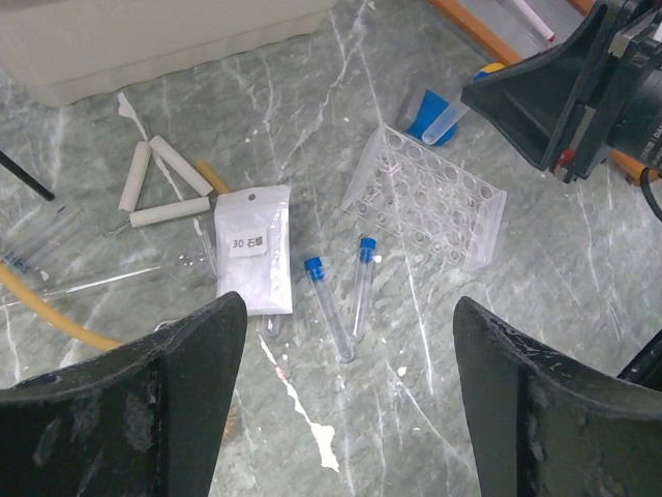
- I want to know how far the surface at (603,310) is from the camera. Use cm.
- The camera is 44.0 centimetres from the surface at (603,310).
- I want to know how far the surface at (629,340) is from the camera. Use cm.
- The camera is 44.0 centimetres from the surface at (629,340).
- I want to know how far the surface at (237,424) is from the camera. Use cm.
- The camera is 31.6 centimetres from the surface at (237,424).
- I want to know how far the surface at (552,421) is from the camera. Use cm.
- The camera is 6.8 centimetres from the surface at (552,421).
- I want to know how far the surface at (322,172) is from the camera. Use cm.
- The camera is 38.7 centimetres from the surface at (322,172).
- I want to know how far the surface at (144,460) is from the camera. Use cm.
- The camera is 8.5 centimetres from the surface at (144,460).
